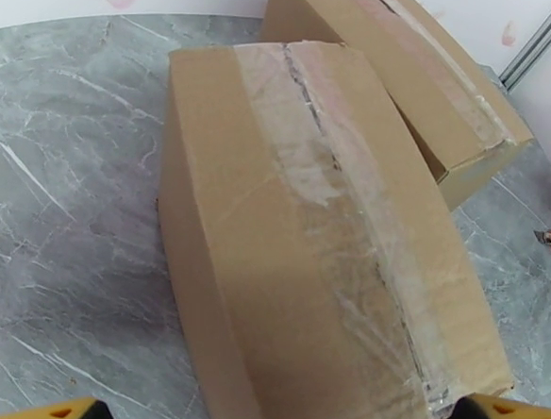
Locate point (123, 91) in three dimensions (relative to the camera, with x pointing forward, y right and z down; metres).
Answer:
(0.391, -0.164, -0.128)

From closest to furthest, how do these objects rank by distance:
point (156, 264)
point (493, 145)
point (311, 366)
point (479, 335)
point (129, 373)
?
point (311, 366) < point (479, 335) < point (493, 145) < point (129, 373) < point (156, 264)

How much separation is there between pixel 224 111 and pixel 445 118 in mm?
149

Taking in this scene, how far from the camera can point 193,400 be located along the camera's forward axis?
0.266 metres

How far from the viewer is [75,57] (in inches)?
15.60

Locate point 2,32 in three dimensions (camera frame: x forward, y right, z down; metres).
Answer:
(0.386, -0.367, -0.241)

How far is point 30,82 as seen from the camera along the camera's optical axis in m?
0.362

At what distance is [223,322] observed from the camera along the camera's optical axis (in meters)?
0.152

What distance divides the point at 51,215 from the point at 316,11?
0.901 ft

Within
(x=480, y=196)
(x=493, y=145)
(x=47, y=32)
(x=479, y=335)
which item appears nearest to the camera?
(x=479, y=335)

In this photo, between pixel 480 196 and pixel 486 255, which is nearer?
pixel 486 255

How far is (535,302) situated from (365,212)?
0.400m

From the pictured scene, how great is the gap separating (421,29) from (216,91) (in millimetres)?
200

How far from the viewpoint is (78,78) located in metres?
0.383

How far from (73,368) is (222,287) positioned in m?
0.186

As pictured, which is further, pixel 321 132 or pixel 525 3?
pixel 525 3

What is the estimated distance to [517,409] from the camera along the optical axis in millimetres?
71

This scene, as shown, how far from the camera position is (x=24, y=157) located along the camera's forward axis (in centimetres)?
31.8

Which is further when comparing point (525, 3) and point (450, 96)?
point (525, 3)

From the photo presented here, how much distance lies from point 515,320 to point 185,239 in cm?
40.1

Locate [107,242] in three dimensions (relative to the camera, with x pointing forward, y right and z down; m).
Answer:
(0.307, -0.139, 0.026)

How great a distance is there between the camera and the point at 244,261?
0.512 ft

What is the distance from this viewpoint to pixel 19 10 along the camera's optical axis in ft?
1.259
